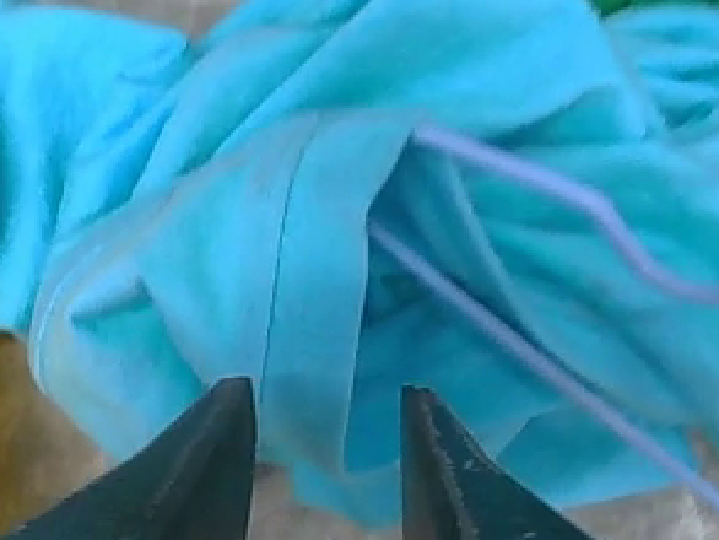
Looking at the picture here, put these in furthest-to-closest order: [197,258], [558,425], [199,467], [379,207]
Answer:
1. [558,425]
2. [379,207]
3. [197,258]
4. [199,467]

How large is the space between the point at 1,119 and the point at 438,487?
0.165 metres

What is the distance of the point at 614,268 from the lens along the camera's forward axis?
9.03 inches

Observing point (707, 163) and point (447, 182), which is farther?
point (707, 163)

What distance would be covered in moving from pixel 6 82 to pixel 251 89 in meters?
0.059

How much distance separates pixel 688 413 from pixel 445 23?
121mm

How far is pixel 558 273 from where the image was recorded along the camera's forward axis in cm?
22.9

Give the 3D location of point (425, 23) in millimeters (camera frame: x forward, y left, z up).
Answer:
(218, -15, 56)

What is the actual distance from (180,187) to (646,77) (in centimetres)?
14.8

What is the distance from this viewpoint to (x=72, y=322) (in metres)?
0.193

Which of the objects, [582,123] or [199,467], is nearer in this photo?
[199,467]

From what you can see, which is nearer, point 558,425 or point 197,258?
point 197,258

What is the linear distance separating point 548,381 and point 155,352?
3.67 inches

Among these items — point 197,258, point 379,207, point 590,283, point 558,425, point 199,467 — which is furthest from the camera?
point 558,425

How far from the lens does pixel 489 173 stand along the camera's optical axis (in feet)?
0.718

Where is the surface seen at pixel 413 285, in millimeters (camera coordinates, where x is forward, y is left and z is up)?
(223, -13, -4)

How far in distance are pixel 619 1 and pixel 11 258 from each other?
0.636 feet

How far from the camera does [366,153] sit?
0.182 meters

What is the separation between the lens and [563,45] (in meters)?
0.221

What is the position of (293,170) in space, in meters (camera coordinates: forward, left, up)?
(0.178, 0.012, 0.018)

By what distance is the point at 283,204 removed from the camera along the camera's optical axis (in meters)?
0.176

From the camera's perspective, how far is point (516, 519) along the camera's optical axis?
0.297ft

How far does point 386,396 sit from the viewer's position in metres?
0.223
